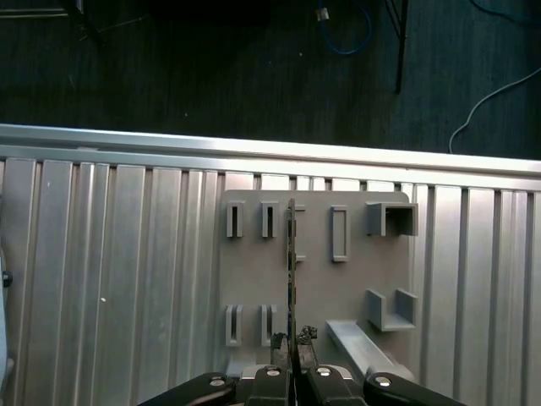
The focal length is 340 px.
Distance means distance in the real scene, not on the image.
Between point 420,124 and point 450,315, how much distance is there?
1015 millimetres

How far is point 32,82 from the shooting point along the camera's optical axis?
1182 mm

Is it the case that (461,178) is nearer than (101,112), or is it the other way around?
(461,178)

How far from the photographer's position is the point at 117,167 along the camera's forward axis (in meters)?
0.362

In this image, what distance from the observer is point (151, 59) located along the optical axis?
3.916ft

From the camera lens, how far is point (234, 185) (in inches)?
14.48

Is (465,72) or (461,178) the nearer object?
(461,178)

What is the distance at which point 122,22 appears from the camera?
119.5cm

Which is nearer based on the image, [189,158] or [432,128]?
[189,158]

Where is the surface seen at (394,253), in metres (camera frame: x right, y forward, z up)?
(0.138, 0.368, -0.050)

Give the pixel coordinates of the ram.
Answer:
(289,255)

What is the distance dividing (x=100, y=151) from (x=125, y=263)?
0.407ft

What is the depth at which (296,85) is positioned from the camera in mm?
1207

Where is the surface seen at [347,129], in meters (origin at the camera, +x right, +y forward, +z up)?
(0.283, 1.210, 0.281)

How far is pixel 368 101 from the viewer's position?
47.93 inches

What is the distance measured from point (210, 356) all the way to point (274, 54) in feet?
3.649

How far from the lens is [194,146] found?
0.366 metres

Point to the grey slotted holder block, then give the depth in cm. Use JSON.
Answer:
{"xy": [317, 288], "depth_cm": 36.3}

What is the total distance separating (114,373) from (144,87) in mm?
1067
